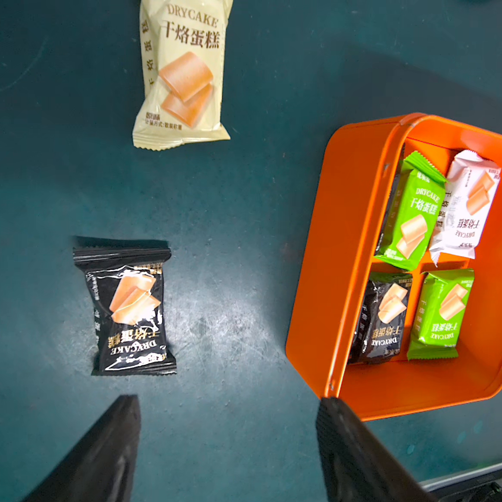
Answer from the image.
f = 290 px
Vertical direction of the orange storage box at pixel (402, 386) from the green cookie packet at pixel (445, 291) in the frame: down
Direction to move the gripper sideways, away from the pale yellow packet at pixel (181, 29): right.
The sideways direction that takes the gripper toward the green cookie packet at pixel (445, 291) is right.
